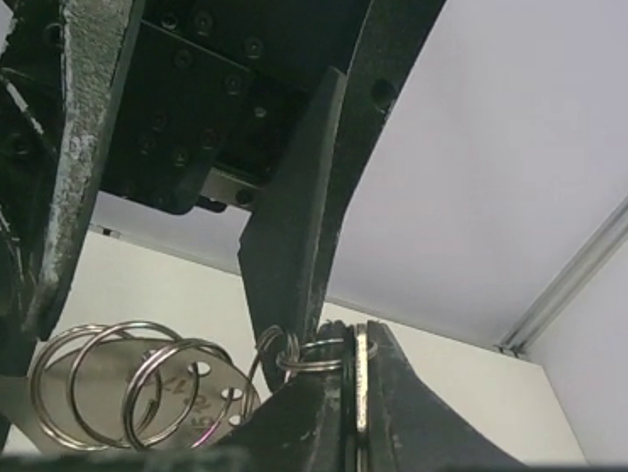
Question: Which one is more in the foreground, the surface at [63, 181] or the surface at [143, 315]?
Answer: the surface at [63, 181]

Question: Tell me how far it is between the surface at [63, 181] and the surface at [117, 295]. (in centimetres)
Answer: 61.6 centimeters

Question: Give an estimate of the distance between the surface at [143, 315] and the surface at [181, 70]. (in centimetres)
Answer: 56.1 centimeters

